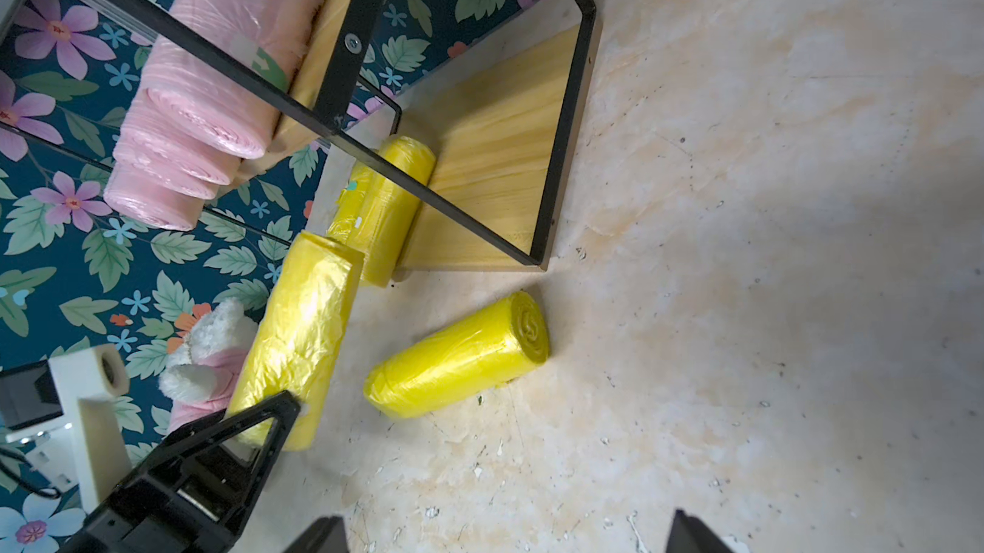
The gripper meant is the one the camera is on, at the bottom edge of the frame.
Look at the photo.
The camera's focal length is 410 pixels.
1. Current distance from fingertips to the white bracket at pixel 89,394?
Roughly 9.9 in.
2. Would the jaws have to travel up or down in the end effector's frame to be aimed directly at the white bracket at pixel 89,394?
Down.
